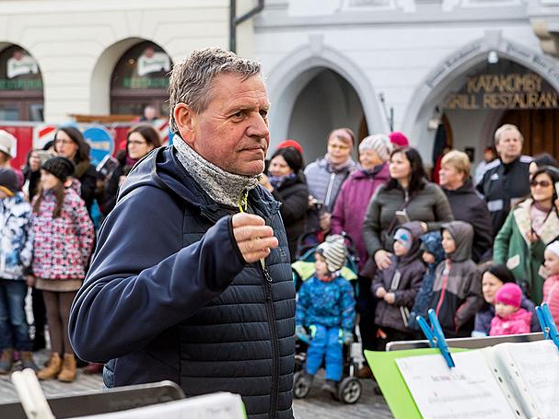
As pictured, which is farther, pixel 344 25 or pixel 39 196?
pixel 344 25

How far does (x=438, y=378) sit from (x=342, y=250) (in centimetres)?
624

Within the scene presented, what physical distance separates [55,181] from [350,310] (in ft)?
7.62

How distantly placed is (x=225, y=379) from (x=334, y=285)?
6172mm

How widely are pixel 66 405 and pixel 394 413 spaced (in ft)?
3.21

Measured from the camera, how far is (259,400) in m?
3.22

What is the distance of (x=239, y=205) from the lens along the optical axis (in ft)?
11.0

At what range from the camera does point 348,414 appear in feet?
29.4

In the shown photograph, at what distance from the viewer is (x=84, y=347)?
121 inches

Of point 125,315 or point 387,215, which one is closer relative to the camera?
point 125,315

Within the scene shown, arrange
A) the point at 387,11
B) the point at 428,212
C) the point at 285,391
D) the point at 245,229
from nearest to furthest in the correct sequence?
the point at 245,229, the point at 285,391, the point at 428,212, the point at 387,11

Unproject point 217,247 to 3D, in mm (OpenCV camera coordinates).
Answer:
(-128, 78, 2824)

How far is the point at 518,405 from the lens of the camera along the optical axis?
3178mm

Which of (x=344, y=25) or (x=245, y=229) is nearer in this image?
(x=245, y=229)

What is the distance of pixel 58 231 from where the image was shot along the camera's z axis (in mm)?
9816

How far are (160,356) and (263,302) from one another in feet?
0.93

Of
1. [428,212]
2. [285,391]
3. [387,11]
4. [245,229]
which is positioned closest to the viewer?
[245,229]

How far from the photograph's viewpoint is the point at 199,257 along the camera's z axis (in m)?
2.87

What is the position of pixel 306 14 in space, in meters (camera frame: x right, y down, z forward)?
(0.47, -3.40, 23.70)

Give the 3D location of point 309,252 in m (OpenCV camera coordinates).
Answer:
(0.21, 0.30, 9.47)

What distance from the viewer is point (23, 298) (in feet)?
33.7

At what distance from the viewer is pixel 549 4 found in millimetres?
21508

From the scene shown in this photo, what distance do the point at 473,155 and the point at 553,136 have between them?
61.4 inches
